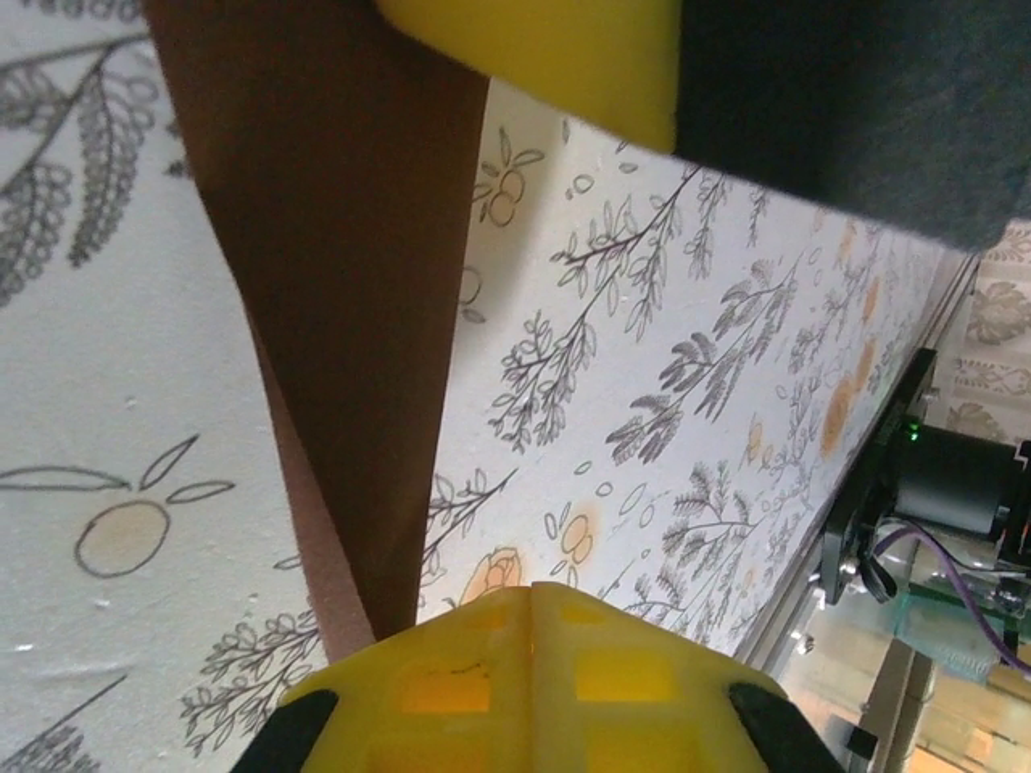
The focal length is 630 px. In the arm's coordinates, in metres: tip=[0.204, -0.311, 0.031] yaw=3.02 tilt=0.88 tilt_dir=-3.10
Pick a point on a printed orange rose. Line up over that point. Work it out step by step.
Printed orange rose: at (500, 570)
Going straight down, the gripper lands at: (452, 573)
Error right in the image ≈ 0.012 m
Error up in the image ≈ -0.006 m
Image right, in the arm's axes = (cos(yaw), sin(yaw)) = (cos(3.02), sin(3.02)) = (-0.993, 0.121)
Image up, in the arm's axes = (-sin(yaw), cos(yaw)) = (-0.121, -0.993)
Move = error right × image right + error up × image up = 0.012 × (-0.993, 0.121) + (-0.006) × (-0.121, -0.993) = (-0.011, 0.007) m
Goal = tip + move = (0.204, -0.311) + (-0.011, 0.007) = (0.193, -0.304) m
Length of the move = √((-0.011)² + 0.007²) = 0.013 m
Lined up before moving (within 0.02 m)? 0.013 < 0.02, so yes
